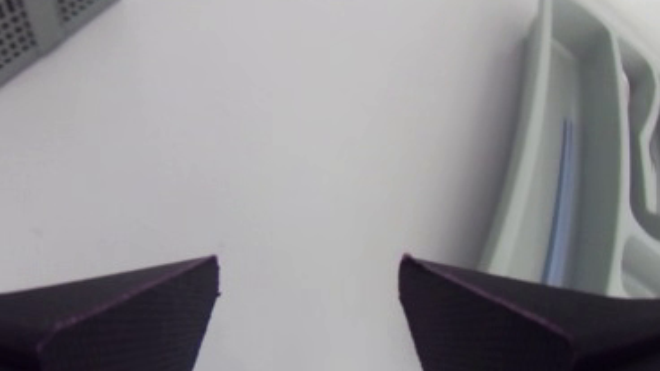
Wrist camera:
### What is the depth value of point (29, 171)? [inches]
7.1 in

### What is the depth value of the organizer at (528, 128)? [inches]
8.5 in

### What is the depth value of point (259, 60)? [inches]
10.0 in

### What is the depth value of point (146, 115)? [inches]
8.5 in

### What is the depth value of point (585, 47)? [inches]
13.2 in

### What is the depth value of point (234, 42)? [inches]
10.1 in

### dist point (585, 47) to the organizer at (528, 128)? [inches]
8.4 in

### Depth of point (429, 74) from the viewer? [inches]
11.2 in

